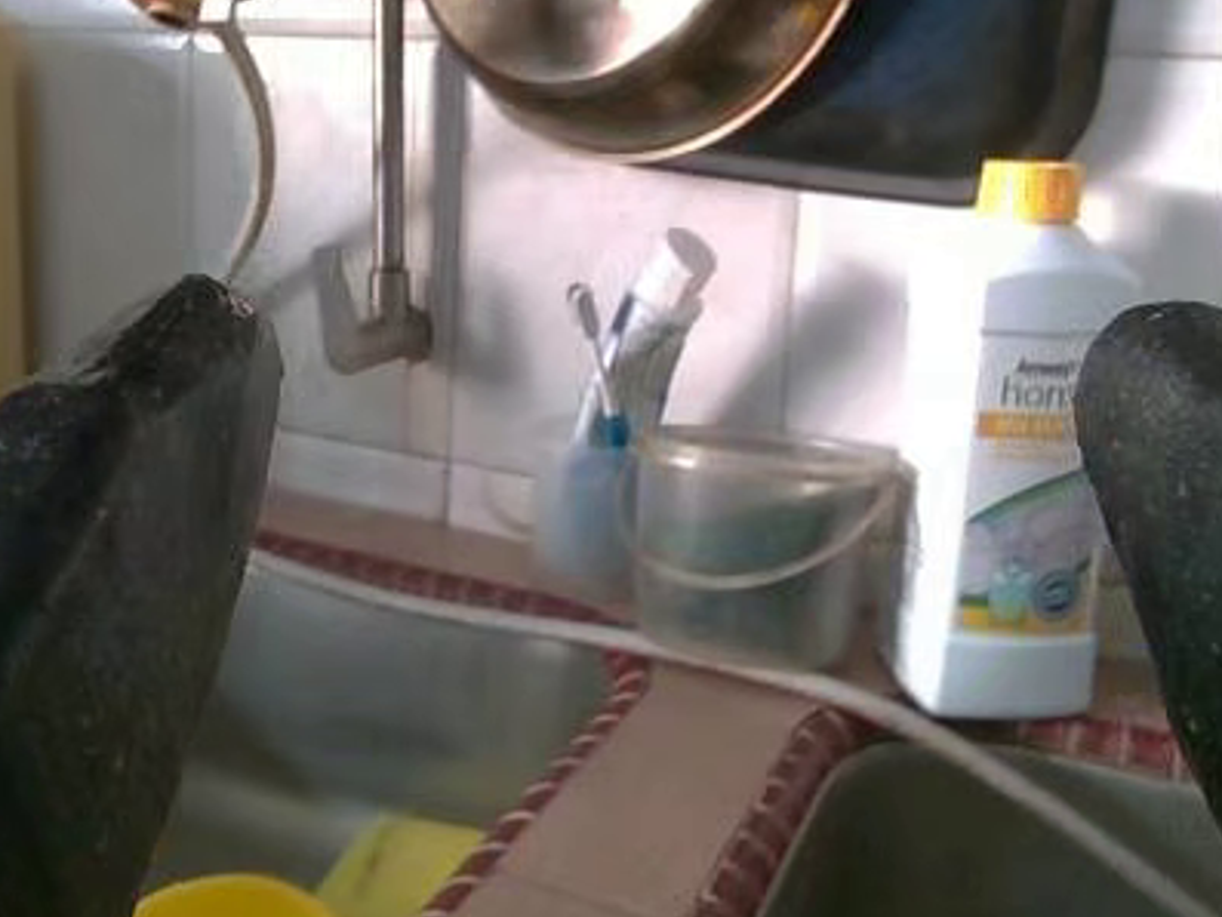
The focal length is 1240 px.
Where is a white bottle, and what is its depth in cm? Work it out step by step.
Pixel: (989, 638)
Edge pixels: (993, 715), (1032, 163)
Span in the image = √((1032 - 993)² + (715 - 163)²) = 553 px
Actual span ≈ 22.2 cm
Depth = focal length × actual span / span in the image = 1240 × 22.2 / 553 = 49.8 cm
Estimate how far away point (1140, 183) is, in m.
0.535
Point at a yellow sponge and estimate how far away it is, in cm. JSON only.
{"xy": [401, 860], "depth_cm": 58.8}
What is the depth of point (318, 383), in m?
0.726
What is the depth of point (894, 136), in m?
0.536
